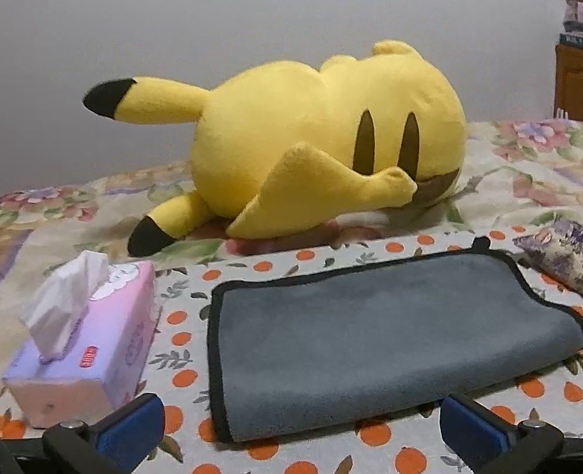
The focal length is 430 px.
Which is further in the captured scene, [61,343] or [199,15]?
[199,15]

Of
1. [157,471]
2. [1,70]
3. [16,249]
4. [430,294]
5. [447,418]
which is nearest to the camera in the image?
[447,418]

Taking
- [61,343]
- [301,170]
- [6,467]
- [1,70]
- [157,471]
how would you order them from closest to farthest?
1. [6,467]
2. [157,471]
3. [61,343]
4. [301,170]
5. [1,70]

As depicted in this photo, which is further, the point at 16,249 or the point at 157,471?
the point at 16,249

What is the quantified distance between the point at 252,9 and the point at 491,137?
994 millimetres

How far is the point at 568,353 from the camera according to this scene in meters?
0.282

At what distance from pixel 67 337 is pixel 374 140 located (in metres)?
0.426

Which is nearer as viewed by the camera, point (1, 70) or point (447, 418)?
point (447, 418)

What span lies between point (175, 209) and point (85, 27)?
48.02 inches

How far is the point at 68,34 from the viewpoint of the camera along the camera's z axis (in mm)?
1330

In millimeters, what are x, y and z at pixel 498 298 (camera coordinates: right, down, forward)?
(190, 52, 358)

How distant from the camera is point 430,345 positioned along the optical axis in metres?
0.311

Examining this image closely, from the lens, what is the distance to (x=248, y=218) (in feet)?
1.691

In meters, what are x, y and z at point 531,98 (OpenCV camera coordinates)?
(1.055, -0.659, 1.641)

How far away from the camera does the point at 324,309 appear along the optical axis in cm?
37.1

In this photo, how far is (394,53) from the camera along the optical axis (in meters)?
0.587

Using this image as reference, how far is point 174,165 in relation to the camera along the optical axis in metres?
0.900

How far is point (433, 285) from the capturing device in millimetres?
391

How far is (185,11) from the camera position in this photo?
4.508 ft

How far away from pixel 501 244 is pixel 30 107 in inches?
66.37

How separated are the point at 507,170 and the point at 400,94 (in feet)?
1.062

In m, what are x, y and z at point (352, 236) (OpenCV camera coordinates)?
(0.077, -0.001, 0.542)

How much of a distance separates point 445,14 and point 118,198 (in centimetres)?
141.6
